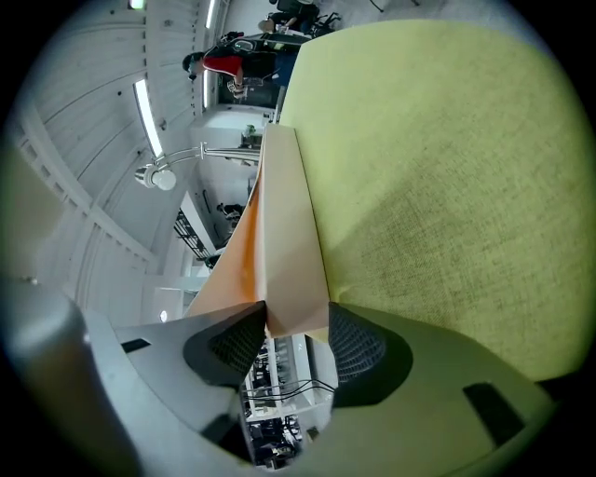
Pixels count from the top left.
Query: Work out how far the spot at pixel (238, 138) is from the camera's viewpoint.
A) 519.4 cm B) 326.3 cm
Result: B
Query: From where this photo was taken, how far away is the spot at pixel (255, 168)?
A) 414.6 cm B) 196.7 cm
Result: A
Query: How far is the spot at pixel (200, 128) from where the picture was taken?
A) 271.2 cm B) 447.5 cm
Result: A
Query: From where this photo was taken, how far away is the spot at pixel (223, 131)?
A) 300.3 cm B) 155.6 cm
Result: A
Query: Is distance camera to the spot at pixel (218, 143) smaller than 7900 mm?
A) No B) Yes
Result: B
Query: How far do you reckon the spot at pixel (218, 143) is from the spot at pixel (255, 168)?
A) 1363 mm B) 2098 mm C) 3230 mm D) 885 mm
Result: A
